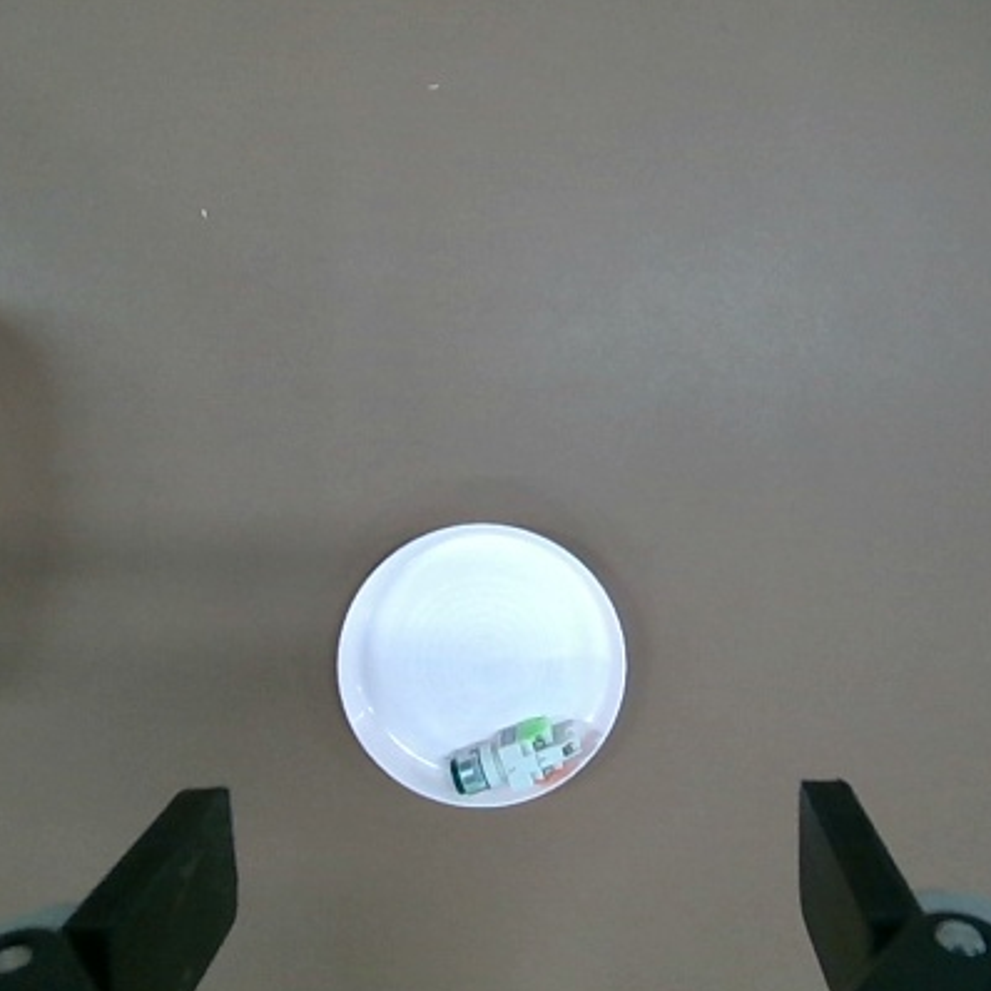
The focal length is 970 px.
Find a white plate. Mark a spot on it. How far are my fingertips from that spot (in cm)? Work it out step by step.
Where the fingertips would meet: pixel (517, 802), depth ≈ 16.4 cm
White plate: pixel (479, 633), depth ≈ 62.8 cm
Forward = object depth − fingertip depth = 62.8 − 16.4 = 46.4 cm
Right of the fingertips ≈ -5.5 cm
Down from the fingertips ≈ 5.8 cm
Straight-line distance = √(forward² + right² + down²) = √(46.4² + (-5.5)² + 5.8²) = 47.1 cm
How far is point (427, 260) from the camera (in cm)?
61.9
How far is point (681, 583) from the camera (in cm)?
63.5
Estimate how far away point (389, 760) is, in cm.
61.9
